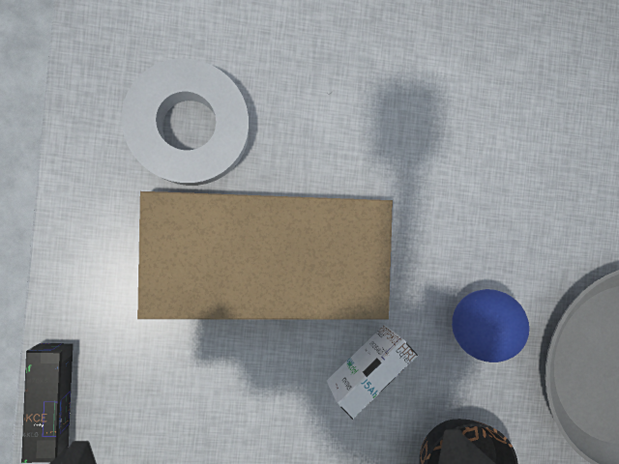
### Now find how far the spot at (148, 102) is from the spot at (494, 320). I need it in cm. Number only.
22.3

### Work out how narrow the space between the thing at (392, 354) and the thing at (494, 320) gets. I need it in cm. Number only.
3.0

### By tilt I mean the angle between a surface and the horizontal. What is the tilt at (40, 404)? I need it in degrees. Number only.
0

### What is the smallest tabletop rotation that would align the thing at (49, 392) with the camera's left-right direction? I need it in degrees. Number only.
87

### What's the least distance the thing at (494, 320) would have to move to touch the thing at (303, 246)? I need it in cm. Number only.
4.0

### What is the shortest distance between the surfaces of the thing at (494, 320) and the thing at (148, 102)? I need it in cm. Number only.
15.6

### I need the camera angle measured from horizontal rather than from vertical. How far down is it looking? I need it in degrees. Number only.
82

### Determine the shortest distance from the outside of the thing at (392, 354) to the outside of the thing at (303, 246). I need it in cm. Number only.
0.8

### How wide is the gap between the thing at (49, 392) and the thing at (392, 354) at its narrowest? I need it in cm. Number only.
14.8

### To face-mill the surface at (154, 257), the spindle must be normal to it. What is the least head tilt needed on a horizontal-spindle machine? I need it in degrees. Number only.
90

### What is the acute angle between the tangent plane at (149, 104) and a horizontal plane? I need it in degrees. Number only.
0

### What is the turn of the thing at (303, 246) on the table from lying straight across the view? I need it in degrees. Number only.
2

